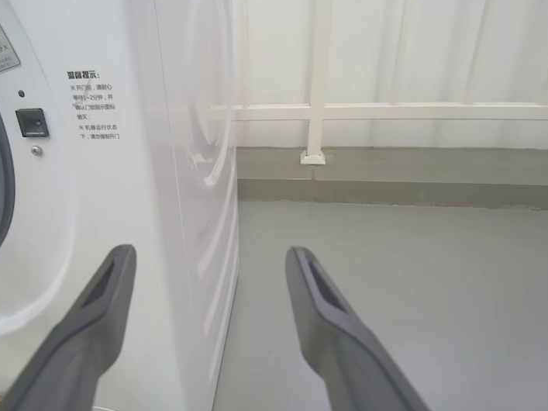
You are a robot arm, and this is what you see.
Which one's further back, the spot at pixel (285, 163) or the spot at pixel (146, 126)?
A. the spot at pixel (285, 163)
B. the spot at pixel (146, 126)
A
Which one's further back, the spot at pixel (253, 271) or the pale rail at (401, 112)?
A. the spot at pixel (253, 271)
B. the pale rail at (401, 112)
B
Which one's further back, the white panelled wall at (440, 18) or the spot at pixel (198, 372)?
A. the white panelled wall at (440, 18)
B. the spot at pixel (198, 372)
A
